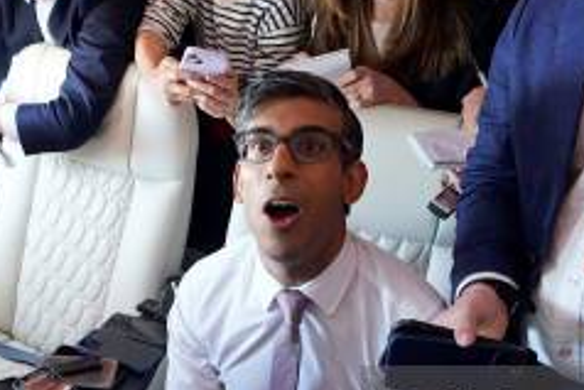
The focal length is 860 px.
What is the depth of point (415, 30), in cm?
155.7
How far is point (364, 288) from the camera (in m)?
1.207
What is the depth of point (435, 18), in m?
1.565
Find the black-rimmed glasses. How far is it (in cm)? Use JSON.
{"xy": [295, 143], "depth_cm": 112.2}
